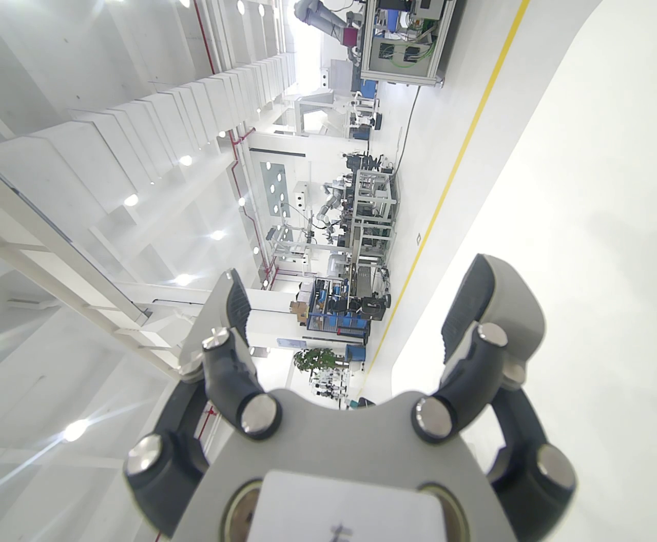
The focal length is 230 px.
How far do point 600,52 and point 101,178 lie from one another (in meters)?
3.848

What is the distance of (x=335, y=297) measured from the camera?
5.137m

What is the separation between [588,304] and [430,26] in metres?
3.196

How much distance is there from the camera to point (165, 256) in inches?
170.91

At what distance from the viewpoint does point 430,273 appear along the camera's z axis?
2392mm

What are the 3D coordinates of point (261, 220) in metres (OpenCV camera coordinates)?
(-2.501, -0.933, 6.546)

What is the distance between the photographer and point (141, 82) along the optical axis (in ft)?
11.090

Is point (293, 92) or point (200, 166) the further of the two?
point (293, 92)

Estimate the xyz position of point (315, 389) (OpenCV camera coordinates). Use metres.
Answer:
(-0.911, 3.826, 6.419)

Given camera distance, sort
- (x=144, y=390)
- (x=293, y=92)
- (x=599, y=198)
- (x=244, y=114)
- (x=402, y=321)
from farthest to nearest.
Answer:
(x=293, y=92)
(x=144, y=390)
(x=244, y=114)
(x=402, y=321)
(x=599, y=198)

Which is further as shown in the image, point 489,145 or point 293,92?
point 293,92

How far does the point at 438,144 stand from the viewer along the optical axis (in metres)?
2.553

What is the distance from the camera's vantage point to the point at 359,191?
13.653 feet

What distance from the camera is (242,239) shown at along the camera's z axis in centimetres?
619.1

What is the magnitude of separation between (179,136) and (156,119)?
13.44 inches

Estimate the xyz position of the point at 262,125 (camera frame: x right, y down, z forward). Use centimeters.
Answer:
(-219.1, -327.3, 582.6)

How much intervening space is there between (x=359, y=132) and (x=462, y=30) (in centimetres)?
372.1

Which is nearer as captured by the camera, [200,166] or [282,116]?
[200,166]

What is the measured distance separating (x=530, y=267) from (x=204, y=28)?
228.86 inches

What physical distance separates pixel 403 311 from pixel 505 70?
2.660 meters

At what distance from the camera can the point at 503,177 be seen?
1.096 ft

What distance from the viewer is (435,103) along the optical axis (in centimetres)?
269.3

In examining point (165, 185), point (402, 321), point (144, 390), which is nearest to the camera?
point (402, 321)
